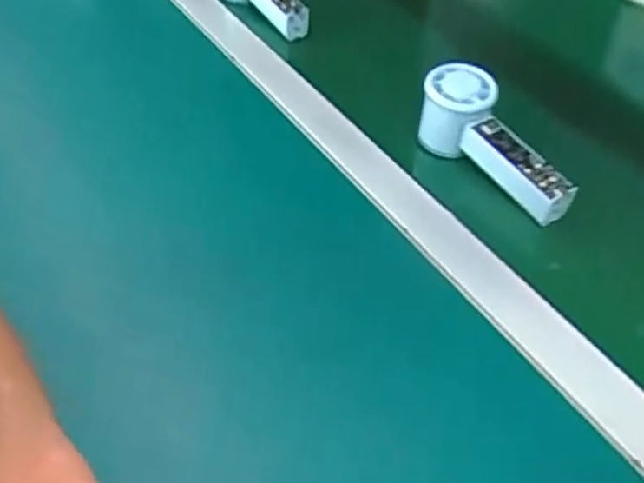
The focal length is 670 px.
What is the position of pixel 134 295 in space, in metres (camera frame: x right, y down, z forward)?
(-0.338, 0.098, 1.206)

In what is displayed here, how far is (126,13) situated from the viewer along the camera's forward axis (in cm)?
83.4

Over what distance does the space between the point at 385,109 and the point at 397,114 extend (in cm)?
2.0

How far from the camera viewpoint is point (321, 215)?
701mm

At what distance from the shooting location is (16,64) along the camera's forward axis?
103.2 centimetres

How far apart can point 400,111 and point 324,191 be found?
137 mm

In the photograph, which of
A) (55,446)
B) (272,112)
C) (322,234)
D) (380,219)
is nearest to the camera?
(55,446)

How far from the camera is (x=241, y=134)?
29.52 inches

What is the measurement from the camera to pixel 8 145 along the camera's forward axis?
3.622 feet

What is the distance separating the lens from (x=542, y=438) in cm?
47.3

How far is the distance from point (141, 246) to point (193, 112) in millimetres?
396

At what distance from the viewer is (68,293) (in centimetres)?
125.6

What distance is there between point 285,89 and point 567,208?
33.6cm

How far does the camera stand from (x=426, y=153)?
22.52 inches

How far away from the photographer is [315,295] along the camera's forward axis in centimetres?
83.8

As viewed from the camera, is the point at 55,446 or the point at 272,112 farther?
the point at 272,112

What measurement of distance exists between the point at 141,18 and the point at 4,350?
0.560m

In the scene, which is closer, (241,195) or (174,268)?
(241,195)

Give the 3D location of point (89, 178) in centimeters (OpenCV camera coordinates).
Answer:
(-37.9, -10.3, 109.3)

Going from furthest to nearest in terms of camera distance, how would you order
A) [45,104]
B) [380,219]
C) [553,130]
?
[45,104]
[553,130]
[380,219]

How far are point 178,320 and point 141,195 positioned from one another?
21.4 cm

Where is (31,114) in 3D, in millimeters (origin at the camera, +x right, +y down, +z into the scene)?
(-454, -199, 1049)

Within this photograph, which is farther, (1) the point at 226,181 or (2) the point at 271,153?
(1) the point at 226,181
